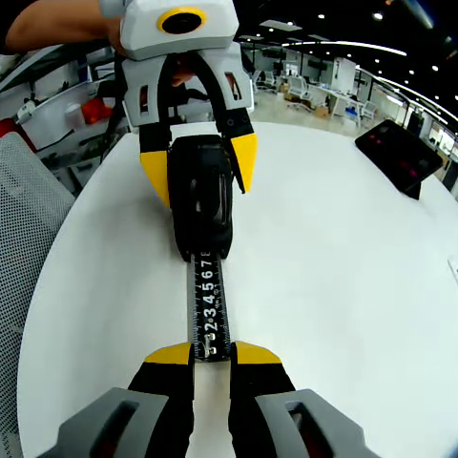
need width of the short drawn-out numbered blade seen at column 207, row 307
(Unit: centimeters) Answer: 2.3
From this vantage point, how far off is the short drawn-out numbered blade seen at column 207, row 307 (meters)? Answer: 0.132
